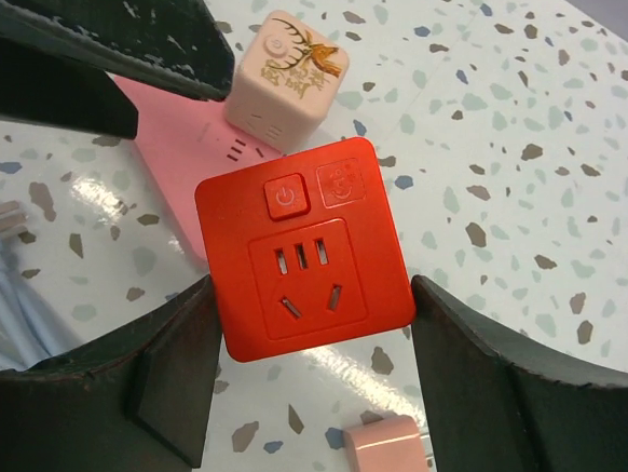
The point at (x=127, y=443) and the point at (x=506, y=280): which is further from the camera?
the point at (x=506, y=280)

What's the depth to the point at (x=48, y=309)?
26.2 cm

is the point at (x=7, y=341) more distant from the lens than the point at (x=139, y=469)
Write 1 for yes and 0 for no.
1

